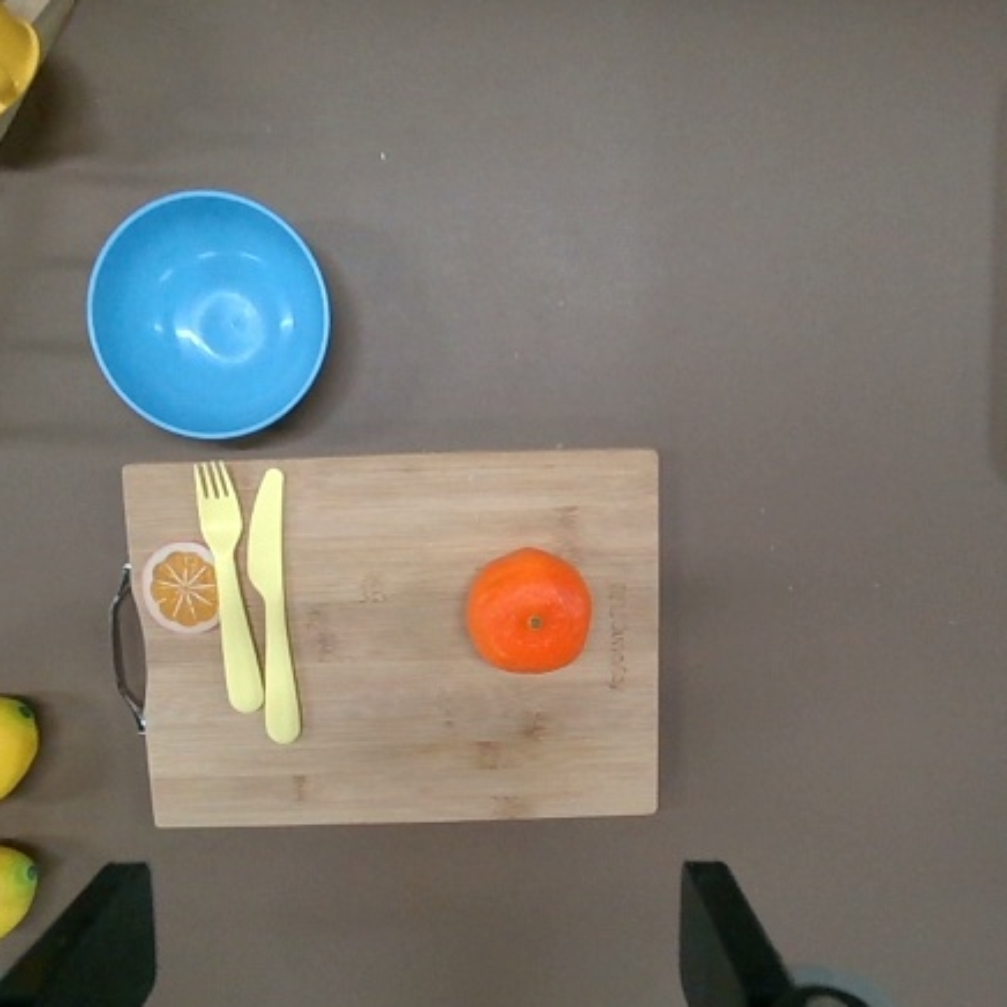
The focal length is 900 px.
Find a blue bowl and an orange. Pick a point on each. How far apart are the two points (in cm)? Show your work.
Blue bowl: at (209, 303), depth ≈ 53.0 cm
Orange: at (527, 613), depth ≈ 50.0 cm
Difference across the image ≈ 26.1 cm
Depth difference = 53.0 - 50.0 = 3.0 cm
Total distance = √(difference across the image² + depth difference²) = √(26.1² + 3.0²) = 26.3 cm
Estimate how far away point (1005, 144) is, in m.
0.53
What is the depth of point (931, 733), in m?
0.59
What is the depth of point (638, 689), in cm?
56.7
